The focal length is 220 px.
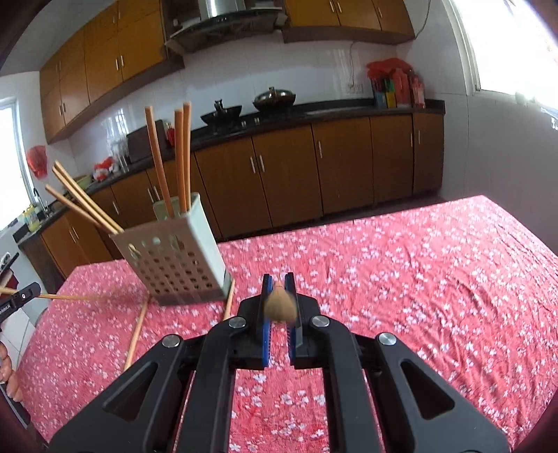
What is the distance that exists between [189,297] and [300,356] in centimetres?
27.0

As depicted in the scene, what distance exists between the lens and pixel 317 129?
1236 millimetres

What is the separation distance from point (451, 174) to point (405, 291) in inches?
69.29

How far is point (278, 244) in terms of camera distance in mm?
382

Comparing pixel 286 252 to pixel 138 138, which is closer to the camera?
pixel 286 252

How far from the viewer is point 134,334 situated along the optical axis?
23.8 centimetres

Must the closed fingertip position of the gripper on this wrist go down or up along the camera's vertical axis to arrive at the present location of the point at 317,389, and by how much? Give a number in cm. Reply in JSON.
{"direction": "down", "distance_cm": 12.0}

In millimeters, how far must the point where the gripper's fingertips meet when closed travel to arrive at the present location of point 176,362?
84

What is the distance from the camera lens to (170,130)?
154.6 cm

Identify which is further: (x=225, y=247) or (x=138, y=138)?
(x=138, y=138)

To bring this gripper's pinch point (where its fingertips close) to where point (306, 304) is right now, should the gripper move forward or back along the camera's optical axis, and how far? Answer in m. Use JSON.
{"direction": "back", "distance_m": 0.041}

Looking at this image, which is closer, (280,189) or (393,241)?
(393,241)

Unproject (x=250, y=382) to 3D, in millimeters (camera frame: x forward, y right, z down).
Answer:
(178, -29, 161)

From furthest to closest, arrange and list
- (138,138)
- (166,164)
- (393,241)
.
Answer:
(138,138) → (166,164) → (393,241)

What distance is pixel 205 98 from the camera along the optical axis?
152.5 cm

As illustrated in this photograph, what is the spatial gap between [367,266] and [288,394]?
0.208 metres

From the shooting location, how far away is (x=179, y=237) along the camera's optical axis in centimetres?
22.9

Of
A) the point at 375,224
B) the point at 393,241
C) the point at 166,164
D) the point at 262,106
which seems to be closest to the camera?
the point at 393,241

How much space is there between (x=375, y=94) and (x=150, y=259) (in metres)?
2.000

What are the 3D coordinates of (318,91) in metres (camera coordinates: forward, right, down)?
(1.585, 0.344, -1.170)

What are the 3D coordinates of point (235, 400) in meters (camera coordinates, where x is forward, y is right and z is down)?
(0.161, -0.044, 0.175)

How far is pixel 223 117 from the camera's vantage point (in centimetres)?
129.4

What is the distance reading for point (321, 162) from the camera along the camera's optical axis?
134.9 centimetres

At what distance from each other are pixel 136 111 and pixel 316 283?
215.2 cm

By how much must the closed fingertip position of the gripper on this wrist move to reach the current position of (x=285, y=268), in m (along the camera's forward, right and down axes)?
(0.197, 0.009, 0.028)

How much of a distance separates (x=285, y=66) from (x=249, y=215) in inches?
51.59

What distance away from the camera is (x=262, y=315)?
3.09 inches
